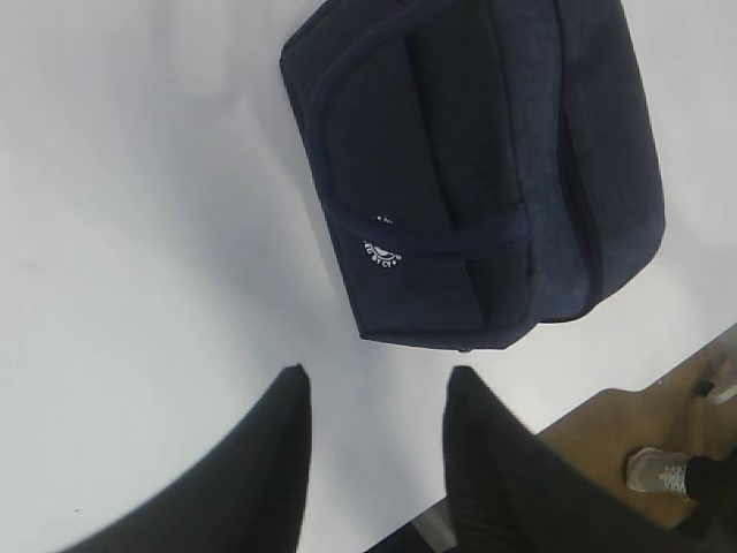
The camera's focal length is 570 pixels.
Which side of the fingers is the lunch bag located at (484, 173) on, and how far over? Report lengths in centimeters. Around 5.6cm right.
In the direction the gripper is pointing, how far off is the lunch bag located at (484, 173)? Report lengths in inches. 7.5in from the fingertips.
